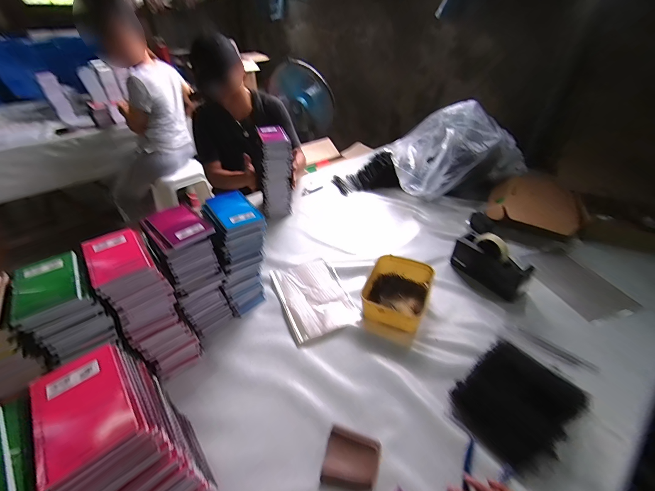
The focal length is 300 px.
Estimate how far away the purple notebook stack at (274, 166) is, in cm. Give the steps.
Endpoints: (273, 125), (279, 219)
True span ≈ 34.1 cm
Apparent span = √((279 - 273)² + (219 - 125)²) = 94 px
Depth = focal length × true span / apparent span = 300 × 34.1 / 94 = 108.8 cm
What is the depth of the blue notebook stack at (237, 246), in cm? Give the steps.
Endpoints: (227, 191), (257, 306)
True span ≈ 29.1 cm
Apparent span = √((257 - 227)² + (306 - 191)²) = 119 px
Depth = focal length × true span / apparent span = 300 × 29.1 / 119 = 73.4 cm
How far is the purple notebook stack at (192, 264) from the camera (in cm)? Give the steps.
Endpoints: (169, 209), (222, 326)
True span ≈ 29.4 cm
Apparent span = √((222 - 169)² + (326 - 209)²) = 128 px
Depth = focal length × true span / apparent span = 300 × 29.4 / 128 = 68.9 cm
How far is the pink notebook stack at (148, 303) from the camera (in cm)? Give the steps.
Endpoints: (102, 235), (178, 371)
True span ≈ 32.0 cm
Apparent span = √((178 - 102)² + (371 - 235)²) = 156 px
Depth = focal length × true span / apparent span = 300 × 32.0 / 156 = 61.5 cm
